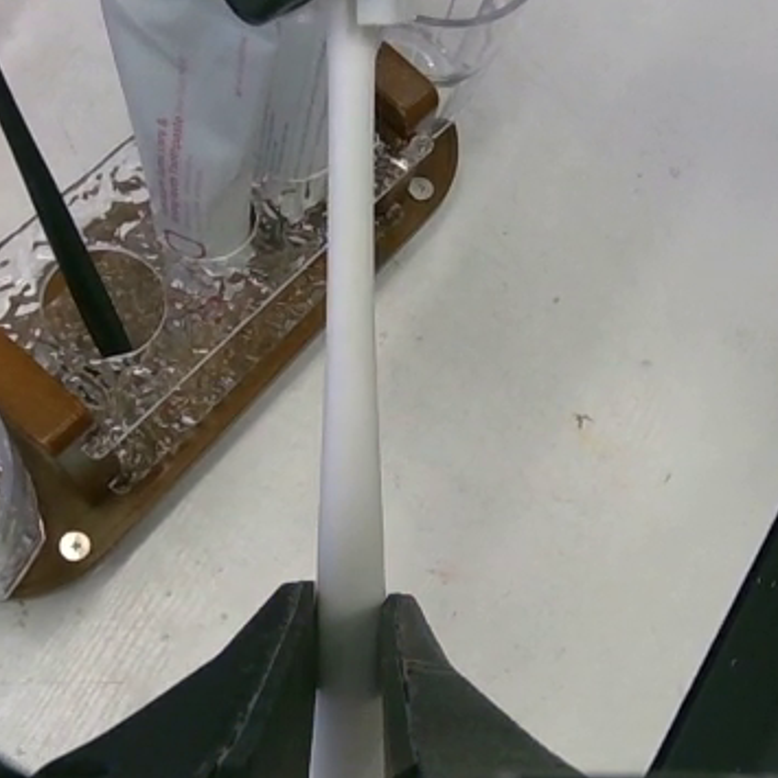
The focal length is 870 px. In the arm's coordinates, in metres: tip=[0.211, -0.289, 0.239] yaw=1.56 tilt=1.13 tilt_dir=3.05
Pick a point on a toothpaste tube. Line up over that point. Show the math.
Toothpaste tube: pixel (193, 130)
Going straight down, the gripper lands at: (347, 610)
Offset right in the image ≈ -0.038 m
Offset up in the image ≈ 0.139 m
Image right, in the arm's axes = (cos(yaw), sin(yaw)) = (cos(1.56), sin(1.56)) = (0.011, 1.000)
Image up, in the arm's axes = (-sin(yaw), cos(yaw)) = (-1.000, 0.011)
Move = offset right × image right + offset up × image up = -0.038 × (0.011, 1.000) + 0.139 × (-1.000, 0.011) = (-0.139, -0.036) m
Target = tip + move = (0.211, -0.289) + (-0.139, -0.036) = (0.072, -0.325) m
Distance to move = √((-0.139)² + (-0.036)²) = 0.144 m
Already lined up (within 0.02 m)? 0.144 ≥ 0.02, so no
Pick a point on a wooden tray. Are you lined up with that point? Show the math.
Wooden tray: pixel (97, 513)
Going straight down, the gripper lands at: (347, 610)
Offset right in the image ≈ -0.075 m
Offset up in the image ≈ 0.058 m
Image right, in the arm's axes = (cos(yaw), sin(yaw)) = (cos(1.56), sin(1.56)) = (0.011, 1.000)
Image up, in the arm's axes = (-sin(yaw), cos(yaw)) = (-1.000, 0.011)
Move = offset right × image right + offset up × image up = -0.075 × (0.011, 1.000) + 0.058 × (-1.000, 0.011) = (-0.059, -0.074) m
Target = tip + move = (0.211, -0.289) + (-0.059, -0.074) = (0.152, -0.363) m
Distance to move = √((-0.059)² + (-0.074)²) = 0.095 m
Lined up (within 0.02 m)? 0.095 ≥ 0.02, so no
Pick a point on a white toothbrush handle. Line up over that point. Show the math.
White toothbrush handle: pixel (351, 371)
Going straight down, the gripper lands at: (347, 610)
Offset right in the image ≈ -0.003 m
Offset up in the image ≈ 0.035 m
Image right, in the arm's axes = (cos(yaw), sin(yaw)) = (cos(1.56), sin(1.56)) = (0.011, 1.000)
Image up, in the arm's axes = (-sin(yaw), cos(yaw)) = (-1.000, 0.011)
Move = offset right × image right + offset up × image up = -0.003 × (0.011, 1.000) + 0.035 × (-1.000, 0.011) = (-0.035, -0.003) m
Target = tip + move = (0.211, -0.289) + (-0.035, -0.003) = (0.176, -0.292) m
Distance to move = √((-0.035)² + (-0.003)²) = 0.035 m
Already lined up (within 0.02 m)? 0.035 ≥ 0.02, so no
